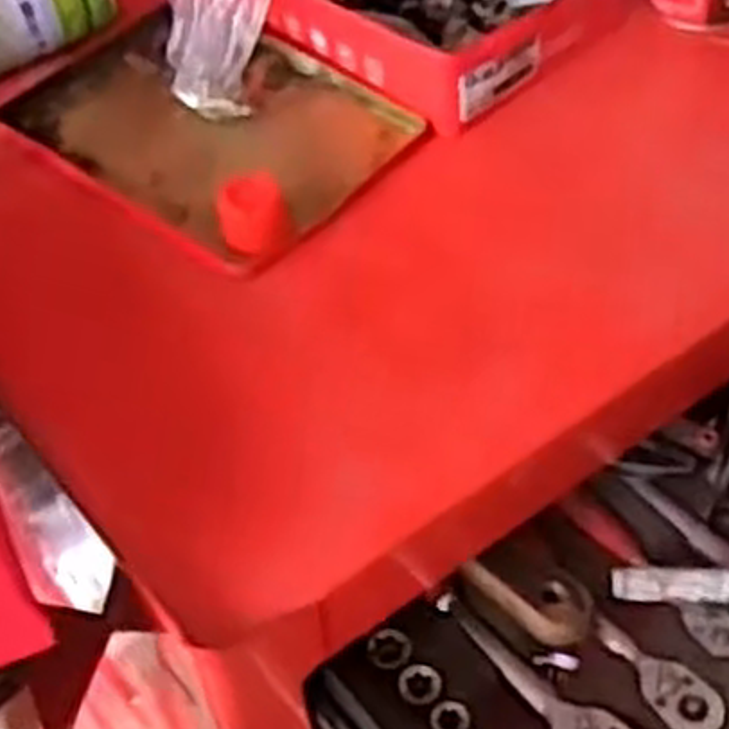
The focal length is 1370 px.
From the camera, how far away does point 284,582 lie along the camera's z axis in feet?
1.843

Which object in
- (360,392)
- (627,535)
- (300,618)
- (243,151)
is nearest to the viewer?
(300,618)

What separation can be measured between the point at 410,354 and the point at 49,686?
9.49 inches

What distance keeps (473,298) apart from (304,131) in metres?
0.159

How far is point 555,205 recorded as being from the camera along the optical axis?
2.365 feet

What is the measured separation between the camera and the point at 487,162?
74.0cm

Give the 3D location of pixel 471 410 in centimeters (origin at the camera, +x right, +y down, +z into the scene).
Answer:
(4.9, 2.1, 62.2)

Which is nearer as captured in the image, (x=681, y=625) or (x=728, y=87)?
(x=681, y=625)

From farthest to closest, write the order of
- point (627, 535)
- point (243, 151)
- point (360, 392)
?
1. point (243, 151)
2. point (627, 535)
3. point (360, 392)

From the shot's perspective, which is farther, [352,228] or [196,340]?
[352,228]

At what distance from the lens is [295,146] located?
757 millimetres

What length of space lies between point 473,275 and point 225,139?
6.84 inches

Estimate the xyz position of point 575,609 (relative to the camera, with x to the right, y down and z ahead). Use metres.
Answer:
(0.100, 0.116, 0.643)

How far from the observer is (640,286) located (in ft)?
2.228

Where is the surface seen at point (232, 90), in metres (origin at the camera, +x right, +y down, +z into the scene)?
(-0.074, -0.154, 0.782)

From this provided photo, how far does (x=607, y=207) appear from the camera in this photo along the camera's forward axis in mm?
720

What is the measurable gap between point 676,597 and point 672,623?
0.013 m

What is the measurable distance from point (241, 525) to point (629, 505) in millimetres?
222

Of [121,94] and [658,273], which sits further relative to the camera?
[121,94]

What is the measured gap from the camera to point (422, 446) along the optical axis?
60.7cm

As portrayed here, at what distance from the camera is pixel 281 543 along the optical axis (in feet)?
1.873

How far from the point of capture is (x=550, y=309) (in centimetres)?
66.9

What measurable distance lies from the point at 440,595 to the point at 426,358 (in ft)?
0.382
